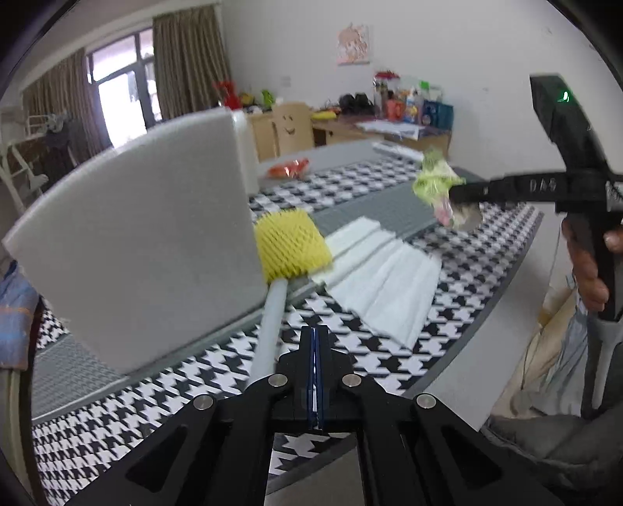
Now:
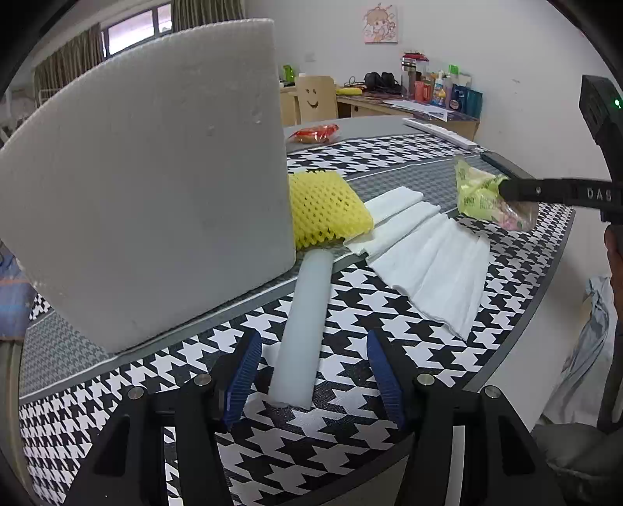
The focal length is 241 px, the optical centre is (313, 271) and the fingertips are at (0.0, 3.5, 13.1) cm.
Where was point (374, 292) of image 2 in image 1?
[332, 315]
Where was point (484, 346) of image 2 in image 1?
[429, 353]
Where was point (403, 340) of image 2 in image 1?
[355, 352]
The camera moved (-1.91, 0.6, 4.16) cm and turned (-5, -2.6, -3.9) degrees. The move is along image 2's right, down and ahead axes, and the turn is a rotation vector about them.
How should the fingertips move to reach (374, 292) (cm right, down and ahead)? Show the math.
Same point in image 1: (332, 315)
Lens distortion: small
With the camera's turn undone = (332, 315) rotated by (5, 2.6, 3.9) degrees = (340, 295)
Disparity in x = 340 − 374 = -34 px
Pixels from centre = 340 − 313 = 27 px
Depth = (focal length × move right − pixels from centre × move ahead) ÷ disparity = (241 × (-1.91) − 27 × 4.16) ÷ (-34) = (-460.31 − 112.32) ÷ (-34) = -572.63 ÷ (-34) = 16.8 cm
Right of the camera ≈ 4.4 cm
Down from the camera ≈ 1.5 cm
From the fingertips = (right, down, depth) − fingertips = (4.4, 1.5, 16.8) − (0.0, 3.5, 13.1) = (4.4, -2.0, 3.7) cm
Is that point where the fingertips would close? no
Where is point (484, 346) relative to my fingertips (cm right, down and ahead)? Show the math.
Same point in image 1: (429, 353)
Lens distortion: too large to triangulate
Depth ≈ 12.5 cm
Right of the camera ≈ 11.4 cm
Down from the camera ≈ 5.0 cm
From the fingertips = (right, down, depth) − fingertips = (11.4, 5.0, 12.5) − (0.0, 3.5, 13.1) = (11.4, 1.5, -0.6) cm
Is that point where the fingertips would close? no
